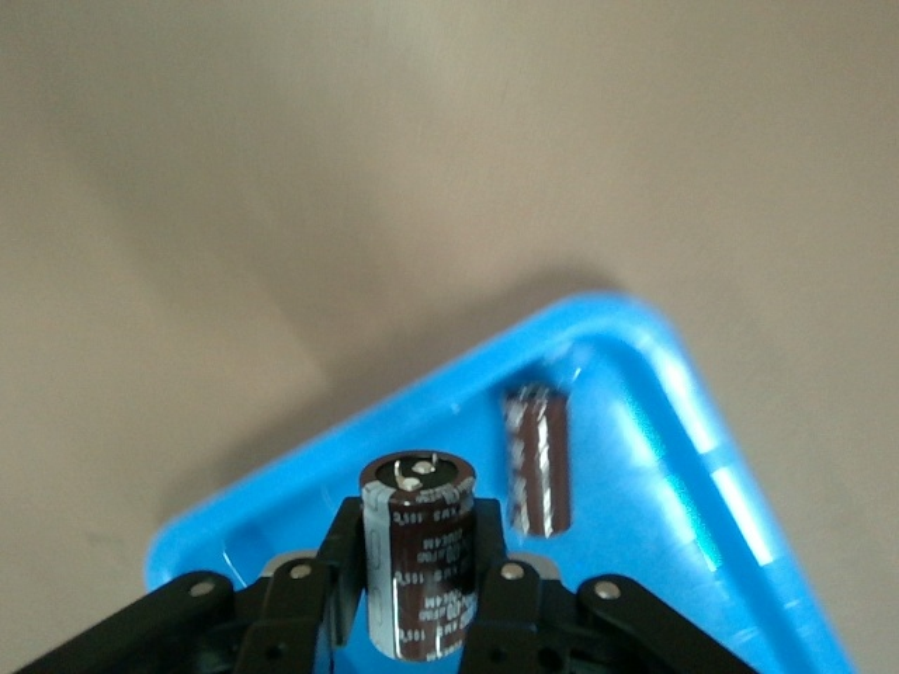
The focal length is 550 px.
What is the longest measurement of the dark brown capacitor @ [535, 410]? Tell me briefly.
I'd guess 6 centimeters.
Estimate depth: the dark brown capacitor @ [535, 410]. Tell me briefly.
Estimated at 22 centimeters.
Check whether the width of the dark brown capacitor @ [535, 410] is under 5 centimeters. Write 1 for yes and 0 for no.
1
